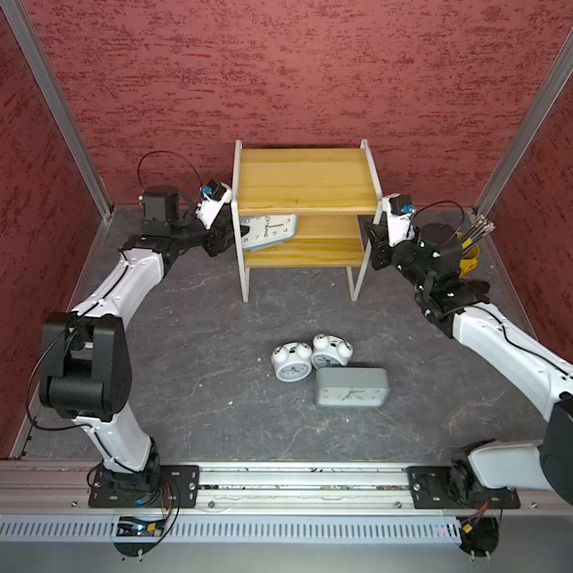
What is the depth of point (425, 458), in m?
0.80
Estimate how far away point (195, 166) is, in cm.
114.6
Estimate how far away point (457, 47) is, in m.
0.88
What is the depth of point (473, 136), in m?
1.07
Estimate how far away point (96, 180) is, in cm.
116.4
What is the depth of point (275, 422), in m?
0.83
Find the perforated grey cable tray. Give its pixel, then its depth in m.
(440, 528), 0.720 m
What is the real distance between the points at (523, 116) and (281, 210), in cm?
72.9
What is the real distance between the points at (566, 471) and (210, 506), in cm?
58.7
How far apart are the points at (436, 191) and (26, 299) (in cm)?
114.7
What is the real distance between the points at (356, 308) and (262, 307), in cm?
24.4
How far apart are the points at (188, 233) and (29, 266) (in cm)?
41.6
